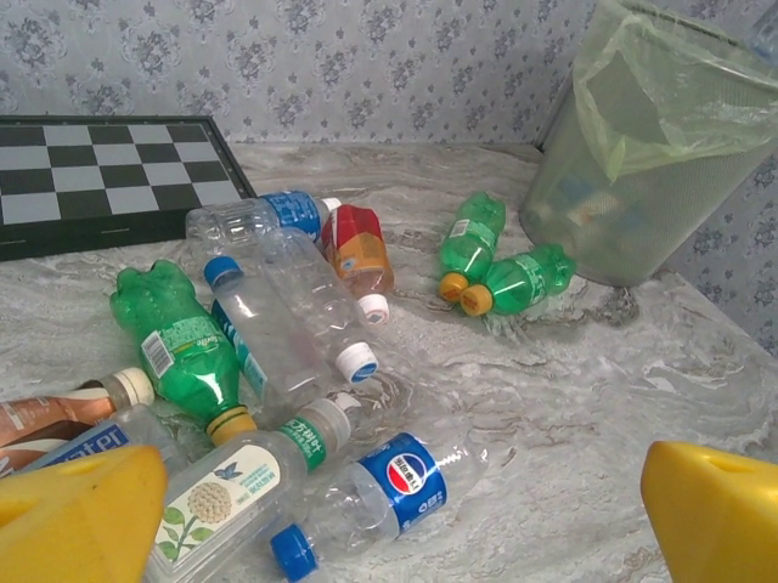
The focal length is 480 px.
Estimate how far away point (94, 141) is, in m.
0.50
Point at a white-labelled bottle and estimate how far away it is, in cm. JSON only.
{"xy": [234, 498], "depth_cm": 27.0}
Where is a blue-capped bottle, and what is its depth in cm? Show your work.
Position in the image: (430, 464)
Endpoints: (278, 563), (470, 439)
Size in pixels = sqrt((470 - 278)^2 + (563 - 439)^2) = 229 px
Actual size ≈ 14.6 cm
Distance = focal length * actual size / size in pixels = 480 * 14.6 / 229 = 30.6 cm
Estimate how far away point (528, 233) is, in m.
0.68
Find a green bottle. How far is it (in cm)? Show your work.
Position in the image: (468, 248)
Endpoints: (446, 237), (492, 258)
Size in pixels = sqrt((492 - 446)^2 + (258 - 237)^2) = 51 px
Actual size ≈ 5.6 cm
Distance = focal length * actual size / size in pixels = 480 * 5.6 / 51 = 52.7 cm
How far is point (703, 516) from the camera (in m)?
0.08
